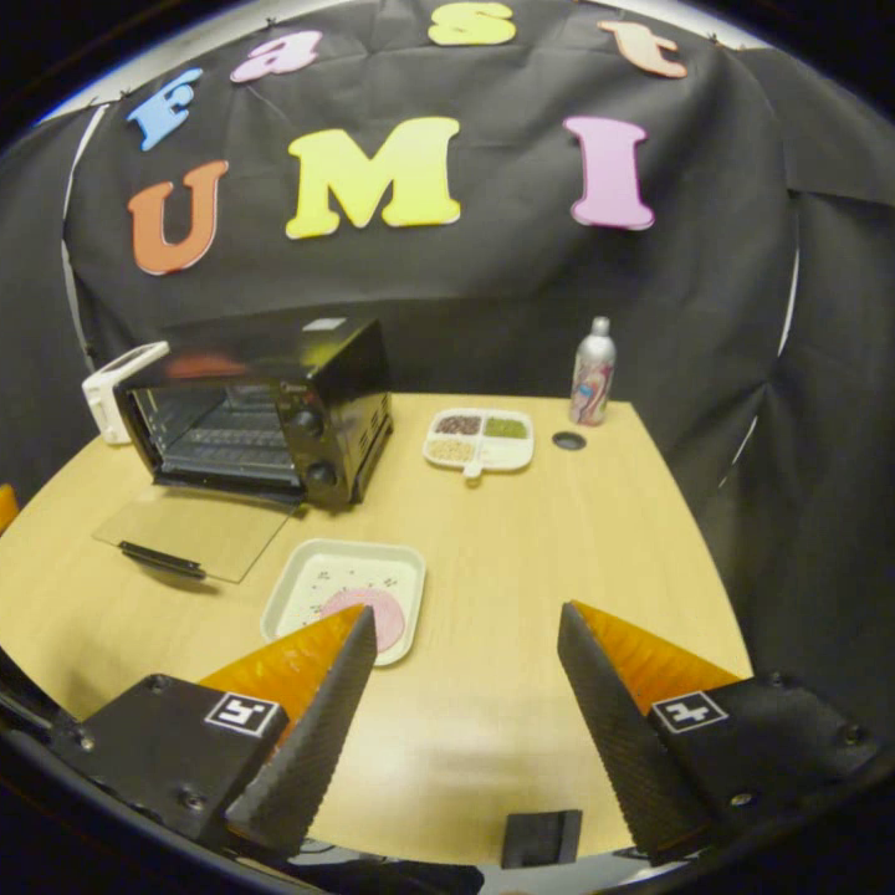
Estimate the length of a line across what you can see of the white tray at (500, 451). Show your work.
Real size ≈ 16.1 cm
Opposite edges: (424, 443), (533, 443)
Size in pixels = 533 − 424 = 109 px
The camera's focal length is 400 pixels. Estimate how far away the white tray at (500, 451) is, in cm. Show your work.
Depth = focal length × real size / size in pixels = 400 × 16.1 / 109 = 59.1 cm
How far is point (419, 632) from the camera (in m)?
0.33
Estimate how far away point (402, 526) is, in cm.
45.3
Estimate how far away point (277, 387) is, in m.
0.38
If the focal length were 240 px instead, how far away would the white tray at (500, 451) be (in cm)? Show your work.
Depth = focal length × real size / size in pixels = 240 × 16.1 / 109 = 35.4 cm
